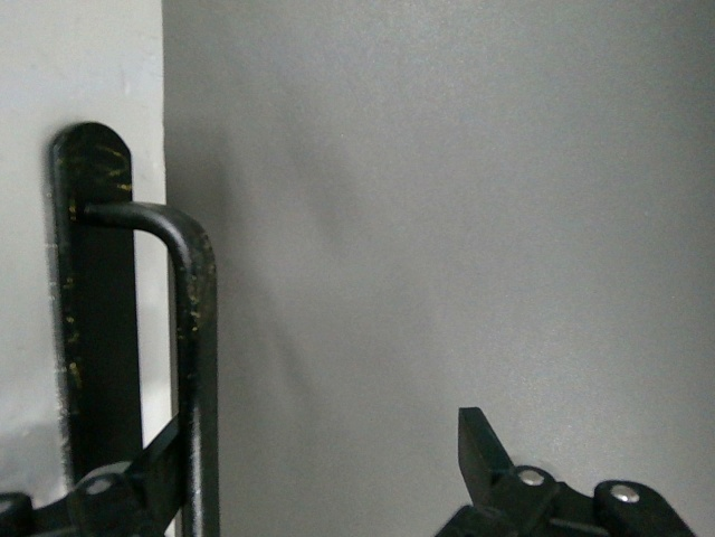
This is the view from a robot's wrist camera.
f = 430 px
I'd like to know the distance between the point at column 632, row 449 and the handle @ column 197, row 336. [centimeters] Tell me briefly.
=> It's about 30.7cm.
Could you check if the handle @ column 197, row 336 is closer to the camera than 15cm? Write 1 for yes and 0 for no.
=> 1
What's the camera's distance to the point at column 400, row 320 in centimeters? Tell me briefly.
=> Depth: 28.4cm.
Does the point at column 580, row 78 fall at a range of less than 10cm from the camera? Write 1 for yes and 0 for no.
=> 0
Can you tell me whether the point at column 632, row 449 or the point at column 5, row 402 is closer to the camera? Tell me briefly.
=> The point at column 5, row 402 is in front.
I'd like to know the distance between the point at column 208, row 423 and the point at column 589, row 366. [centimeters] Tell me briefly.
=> 25.2cm or so.
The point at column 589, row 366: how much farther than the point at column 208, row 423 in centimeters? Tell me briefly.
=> 16.0cm more distance.
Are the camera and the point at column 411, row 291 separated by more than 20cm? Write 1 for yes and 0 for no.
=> 1
